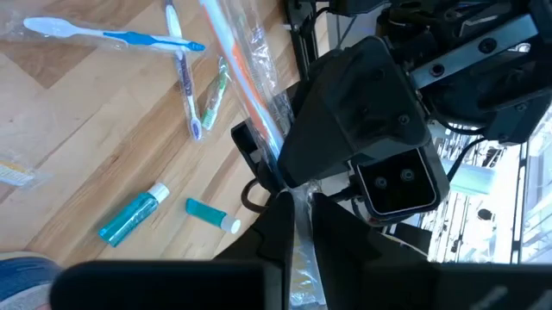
How should the TCP move, along its own three axes, to reach the small blue bottle located at (136,211)? Roughly is fine.
Answer: Left 18 cm; down 13 cm; forward 20 cm
Compute the lateral displacement of the green toothbrush located at (210,116) from the center of the fingertips. Roughly is fine.
Answer: Left 11 cm
Along the approach axis, how far is the green toothbrush located at (210,116) ahead of the jaws? Roughly is fine.
Answer: Approximately 32 cm
